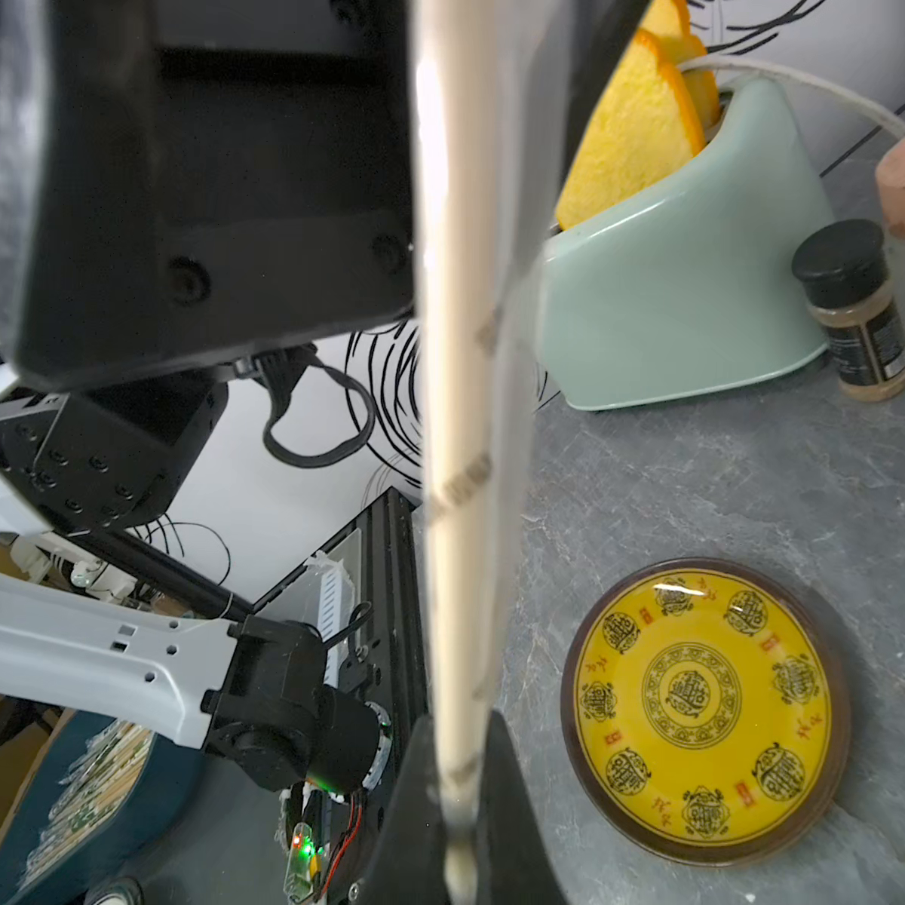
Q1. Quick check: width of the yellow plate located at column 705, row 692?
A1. About 146 mm.

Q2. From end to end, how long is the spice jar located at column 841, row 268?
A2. About 108 mm.

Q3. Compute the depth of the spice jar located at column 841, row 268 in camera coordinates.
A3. About 263 mm.

